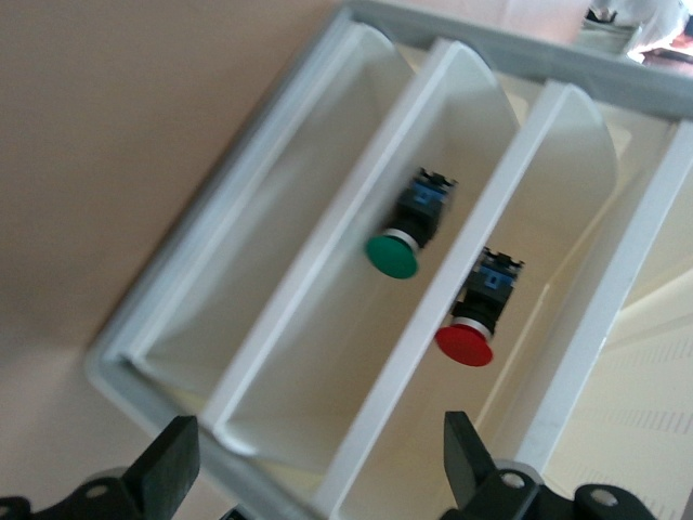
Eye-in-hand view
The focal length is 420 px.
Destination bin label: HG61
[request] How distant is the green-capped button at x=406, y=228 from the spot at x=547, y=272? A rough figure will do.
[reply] About 0.23 metres
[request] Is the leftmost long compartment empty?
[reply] Yes, it's empty.
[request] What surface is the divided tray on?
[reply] It is on a plain brownish-beige surface.
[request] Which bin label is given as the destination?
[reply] Bin HG61
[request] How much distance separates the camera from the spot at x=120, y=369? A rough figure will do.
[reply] About 0.23 metres
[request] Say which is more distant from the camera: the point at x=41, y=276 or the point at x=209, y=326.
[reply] The point at x=209, y=326
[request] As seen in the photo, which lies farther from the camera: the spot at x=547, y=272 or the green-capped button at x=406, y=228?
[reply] The spot at x=547, y=272
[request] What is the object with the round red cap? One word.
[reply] Button
